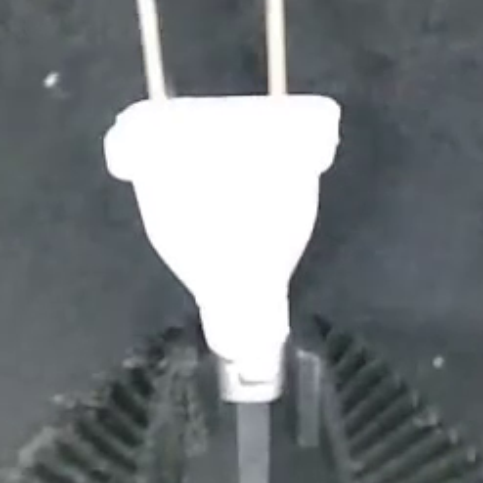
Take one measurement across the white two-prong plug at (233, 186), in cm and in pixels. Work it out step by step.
Real span ≈ 2.7 cm
Opposite edges: (107, 159), (317, 205)
Span in the image = √((317 − 107)² + (205 − 159)²) = 215 px
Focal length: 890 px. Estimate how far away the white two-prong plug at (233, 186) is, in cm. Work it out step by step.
Distance = focal length × real span / span in the image = 890 × 2.7 / 215 = 11.2 cm
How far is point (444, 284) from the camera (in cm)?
12.1
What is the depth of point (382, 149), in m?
0.112
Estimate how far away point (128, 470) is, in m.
0.096
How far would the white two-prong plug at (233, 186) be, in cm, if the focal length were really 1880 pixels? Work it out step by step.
Distance = focal length × real span / span in the image = 1880 × 2.7 / 215 = 23.6 cm
